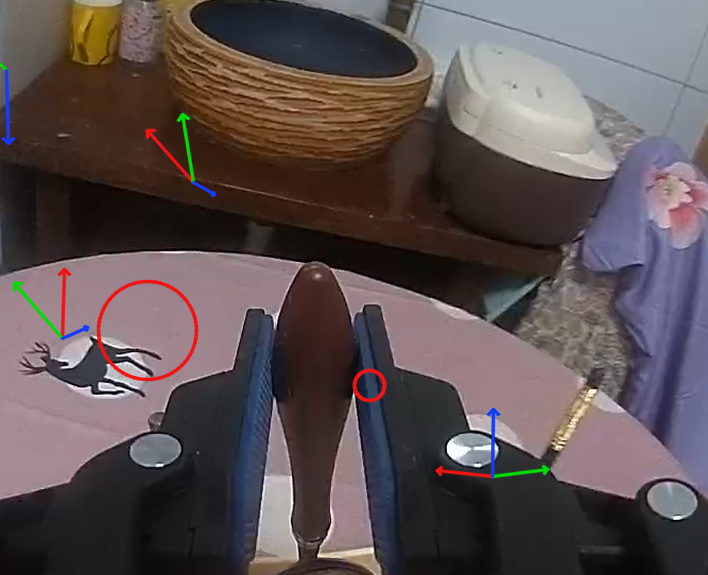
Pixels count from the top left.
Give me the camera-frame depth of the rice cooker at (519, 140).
Estimated at 28.6 inches.
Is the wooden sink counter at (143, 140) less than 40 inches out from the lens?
Yes
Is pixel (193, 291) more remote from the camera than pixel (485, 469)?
Yes
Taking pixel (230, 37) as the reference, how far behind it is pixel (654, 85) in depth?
Roughly 10.1 inches farther from the camera.
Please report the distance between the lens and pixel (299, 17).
I'd say 39.0 inches.
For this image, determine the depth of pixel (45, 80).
Depth: 34.3 inches.
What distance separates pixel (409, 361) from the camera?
Roughly 23.9 inches.
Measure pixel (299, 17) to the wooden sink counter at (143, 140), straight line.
Approximately 14.3 inches.
